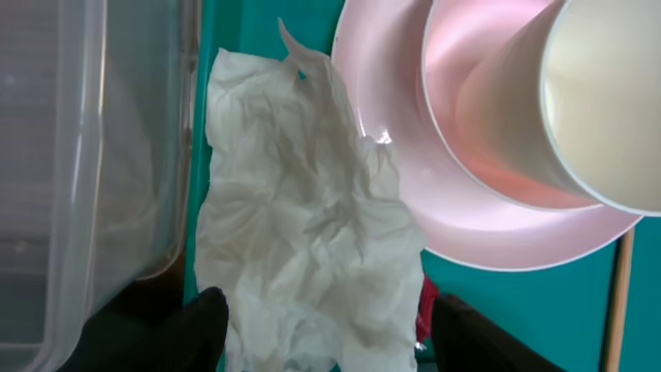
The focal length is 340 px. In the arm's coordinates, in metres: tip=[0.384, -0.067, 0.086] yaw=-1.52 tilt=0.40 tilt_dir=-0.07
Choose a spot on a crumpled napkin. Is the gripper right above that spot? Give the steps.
Crumpled napkin: pixel (309, 207)
Where the gripper would land: (324, 263)
Error right in the picture ≈ -0.007 m
Error up in the picture ≈ 0.023 m
Picture right, in the arm's axes = (cos(yaw), sin(yaw)) = (cos(-1.52), sin(-1.52)) = (0.051, -0.999)
Picture up, in the arm's axes = (-sin(yaw), cos(yaw)) = (0.999, 0.051)
Move = error right × picture right + error up × picture up = -0.007 × (0.051, -0.999) + 0.023 × (0.999, 0.051) = (0.023, 0.008) m
Goal = tip + move = (0.384, -0.067) + (0.023, 0.008) = (0.407, -0.059) m
Length of the move = √(0.023² + 0.008²) = 0.024 m
Lined up (within 0.02 m)? 0.024 ≥ 0.02, so no
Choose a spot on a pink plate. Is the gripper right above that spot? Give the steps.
Pink plate: pixel (454, 212)
Where the gripper would land: (324, 263)
Error right in the picture ≈ 0.072 m
Error up in the picture ≈ 0.015 m
Picture right, in the arm's axes = (cos(yaw), sin(yaw)) = (cos(-1.52), sin(-1.52)) = (0.051, -0.999)
Picture up, in the arm's axes = (-sin(yaw), cos(yaw)) = (0.999, 0.051)
Move = error right × picture right + error up × picture up = 0.072 × (0.051, -0.999) + 0.015 × (0.999, 0.051) = (0.019, -0.071) m
Goal = tip + move = (0.384, -0.067) + (0.019, -0.071) = (0.403, -0.138) m
Length of the move = √(0.019² + (-0.071)²) = 0.073 m
Lined up (within 0.02 m)? 0.073 ≥ 0.02, so no
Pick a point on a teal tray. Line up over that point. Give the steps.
Teal tray: pixel (578, 320)
Where the gripper would land: (324, 263)
Error right in the picture ≈ 0.153 m
Error up in the picture ≈ -0.051 m
Picture right, in the arm's axes = (cos(yaw), sin(yaw)) = (cos(-1.52), sin(-1.52)) = (0.051, -0.999)
Picture up, in the arm's axes = (-sin(yaw), cos(yaw)) = (0.999, 0.051)
Move = error right × picture right + error up × picture up = 0.153 × (0.051, -0.999) + (-0.051) × (0.999, 0.051) = (-0.043, -0.155) m
Goal = tip + move = (0.384, -0.067) + (-0.043, -0.155) = (0.341, -0.222) m
Length of the move = √((-0.043)² + (-0.155)²) = 0.161 m
Lined up before moving (within 0.02 m)? 0.161 ≥ 0.02, so no
